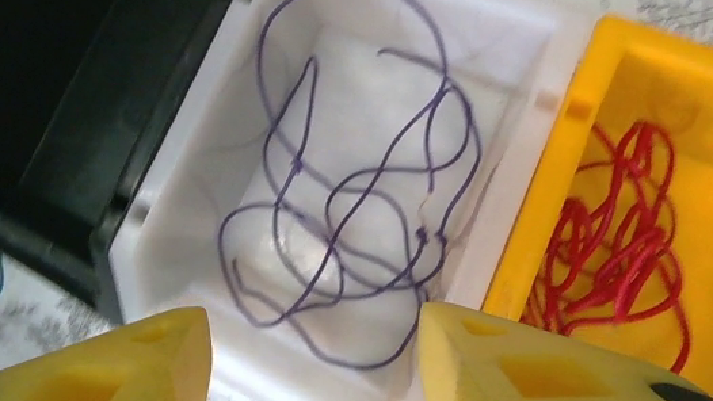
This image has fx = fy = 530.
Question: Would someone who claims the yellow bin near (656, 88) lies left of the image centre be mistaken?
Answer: yes

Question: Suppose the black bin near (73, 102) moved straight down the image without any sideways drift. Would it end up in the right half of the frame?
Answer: no

